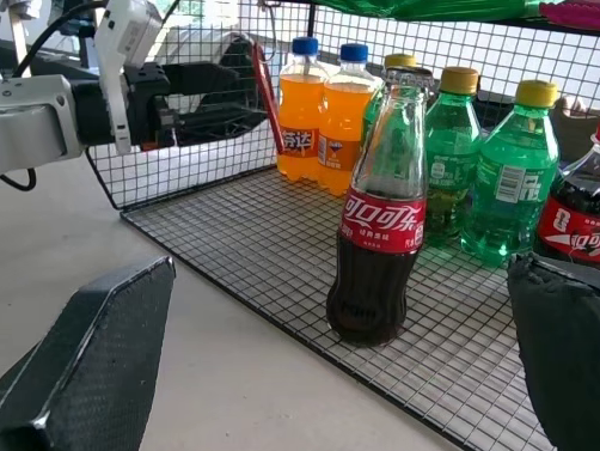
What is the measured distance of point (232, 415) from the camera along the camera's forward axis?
264mm

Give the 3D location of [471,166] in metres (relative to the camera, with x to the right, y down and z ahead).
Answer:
(0.144, -0.049, 0.397)

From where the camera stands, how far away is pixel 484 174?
38.8cm

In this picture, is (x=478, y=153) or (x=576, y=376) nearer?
(x=576, y=376)

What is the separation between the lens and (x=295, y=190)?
0.533 metres

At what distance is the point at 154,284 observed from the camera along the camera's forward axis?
0.294 ft

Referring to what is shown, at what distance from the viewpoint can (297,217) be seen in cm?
47.6

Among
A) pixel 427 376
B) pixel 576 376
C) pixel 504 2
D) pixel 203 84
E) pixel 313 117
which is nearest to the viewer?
pixel 576 376

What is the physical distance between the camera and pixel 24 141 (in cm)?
32.7

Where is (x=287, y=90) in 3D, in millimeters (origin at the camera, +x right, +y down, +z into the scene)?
(-14, -150, 523)

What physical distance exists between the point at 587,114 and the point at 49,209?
20.65 inches

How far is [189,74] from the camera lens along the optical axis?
37.9cm

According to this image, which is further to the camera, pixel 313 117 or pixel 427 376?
pixel 313 117

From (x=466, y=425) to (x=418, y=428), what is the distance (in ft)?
0.090

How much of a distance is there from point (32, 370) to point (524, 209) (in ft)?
1.265

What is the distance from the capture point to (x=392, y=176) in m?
0.272

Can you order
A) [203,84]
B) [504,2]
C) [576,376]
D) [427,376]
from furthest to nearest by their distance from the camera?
[203,84], [427,376], [504,2], [576,376]

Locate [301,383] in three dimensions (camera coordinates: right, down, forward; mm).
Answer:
(1, 97, 288)

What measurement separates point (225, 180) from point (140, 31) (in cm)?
23.2

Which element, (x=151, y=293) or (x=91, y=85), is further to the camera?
(x=91, y=85)

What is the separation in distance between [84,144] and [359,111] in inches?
10.21

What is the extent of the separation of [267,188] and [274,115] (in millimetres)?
115

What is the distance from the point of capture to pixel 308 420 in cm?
26.3
